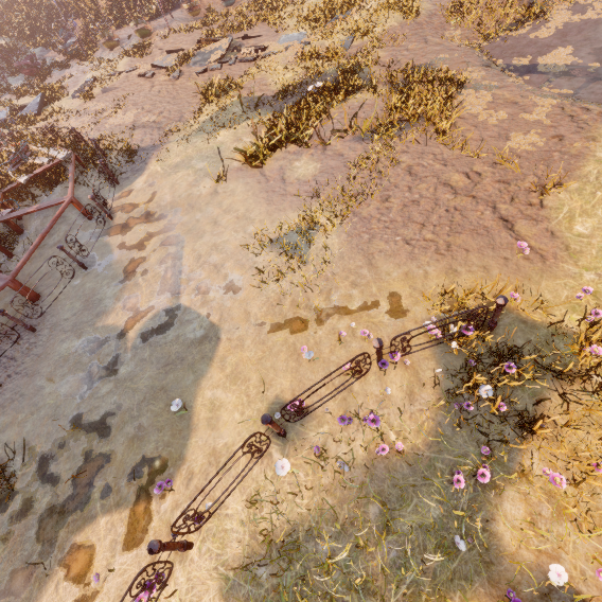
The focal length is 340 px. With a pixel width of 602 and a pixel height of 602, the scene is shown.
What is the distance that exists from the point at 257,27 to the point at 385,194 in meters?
17.1

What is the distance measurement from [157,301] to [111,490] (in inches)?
154

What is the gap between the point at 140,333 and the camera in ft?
25.6

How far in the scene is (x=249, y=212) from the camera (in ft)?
30.3

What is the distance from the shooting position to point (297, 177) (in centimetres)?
947

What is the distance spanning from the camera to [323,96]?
1101cm

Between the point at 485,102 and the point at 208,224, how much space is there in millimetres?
8617

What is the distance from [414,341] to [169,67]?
18.8 meters

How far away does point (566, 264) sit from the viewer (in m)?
6.03

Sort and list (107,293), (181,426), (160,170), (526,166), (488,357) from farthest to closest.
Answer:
(160,170) → (107,293) → (526,166) → (181,426) → (488,357)

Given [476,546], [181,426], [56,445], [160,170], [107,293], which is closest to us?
[476,546]

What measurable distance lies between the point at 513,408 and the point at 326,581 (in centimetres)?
356

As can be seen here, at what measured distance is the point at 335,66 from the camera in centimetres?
1262

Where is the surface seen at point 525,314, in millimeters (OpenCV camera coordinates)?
(3903, 221, 5759)

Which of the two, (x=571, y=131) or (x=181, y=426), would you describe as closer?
(x=181, y=426)

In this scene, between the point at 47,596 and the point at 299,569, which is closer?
the point at 299,569

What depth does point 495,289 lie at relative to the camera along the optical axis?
6.14m

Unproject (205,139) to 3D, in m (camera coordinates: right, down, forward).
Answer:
(-3.39, -5.76, 11.97)

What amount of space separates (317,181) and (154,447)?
285 inches

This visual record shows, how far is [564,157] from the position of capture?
294 inches

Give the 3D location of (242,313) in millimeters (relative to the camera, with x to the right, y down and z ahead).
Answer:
(-1257, 247, 7399)

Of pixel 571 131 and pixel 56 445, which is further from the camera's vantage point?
pixel 571 131

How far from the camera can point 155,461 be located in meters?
6.10
